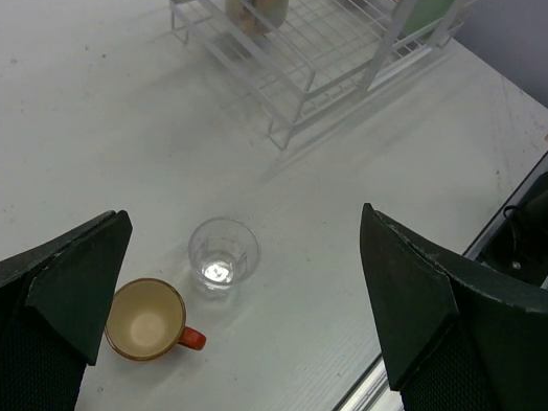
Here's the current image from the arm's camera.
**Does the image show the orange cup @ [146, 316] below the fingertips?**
yes

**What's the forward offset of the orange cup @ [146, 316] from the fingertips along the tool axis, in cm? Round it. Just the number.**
6

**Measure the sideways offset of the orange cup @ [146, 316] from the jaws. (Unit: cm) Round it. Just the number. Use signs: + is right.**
-9

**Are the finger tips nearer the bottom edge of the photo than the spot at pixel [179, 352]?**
no

